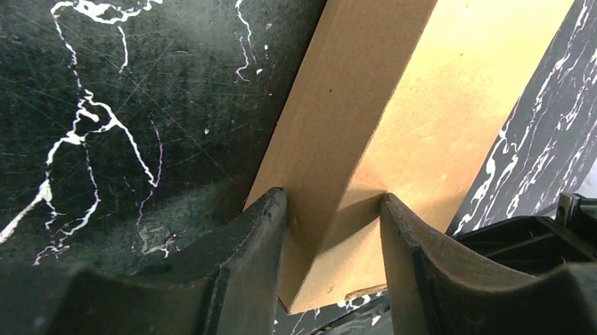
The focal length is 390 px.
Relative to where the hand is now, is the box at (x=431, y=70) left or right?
Right.

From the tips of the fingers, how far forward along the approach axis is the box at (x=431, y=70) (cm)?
1.9 cm.

